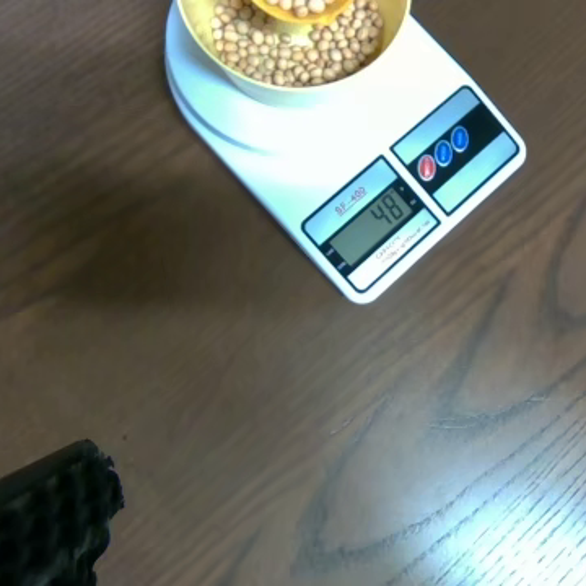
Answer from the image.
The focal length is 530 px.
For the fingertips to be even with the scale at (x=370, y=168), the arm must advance 250 mm.
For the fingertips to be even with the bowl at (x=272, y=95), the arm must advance 217 mm.
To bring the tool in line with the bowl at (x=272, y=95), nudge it left.
